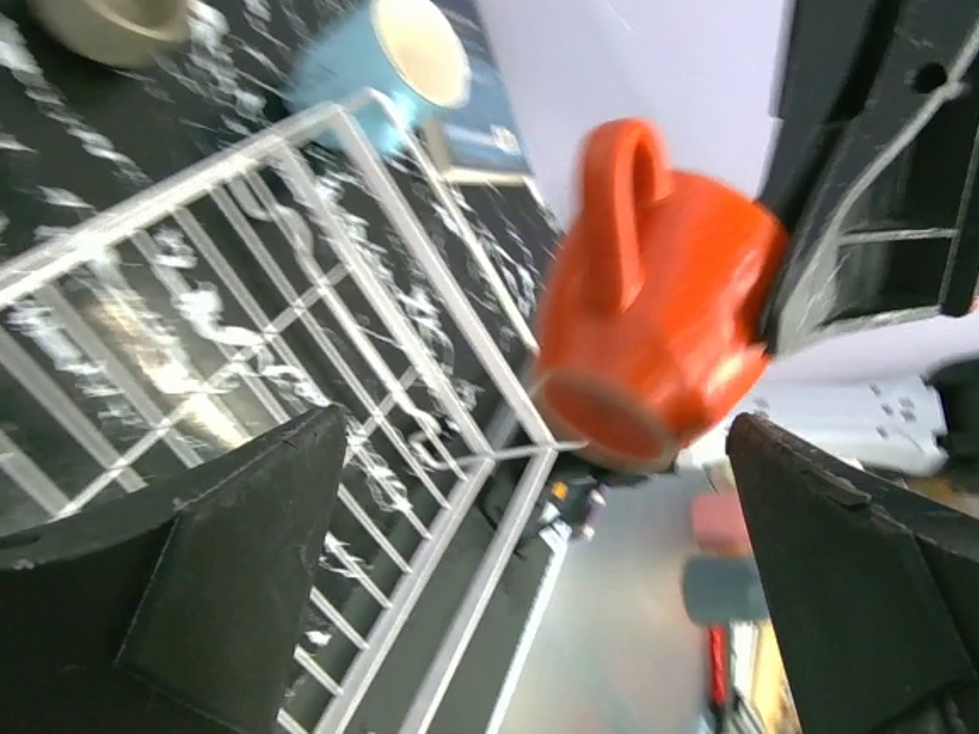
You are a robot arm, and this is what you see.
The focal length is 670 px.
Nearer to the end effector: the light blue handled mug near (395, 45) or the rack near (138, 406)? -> rack
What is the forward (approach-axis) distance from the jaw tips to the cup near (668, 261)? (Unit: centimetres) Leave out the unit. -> 2.4
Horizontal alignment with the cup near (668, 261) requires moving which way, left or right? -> right
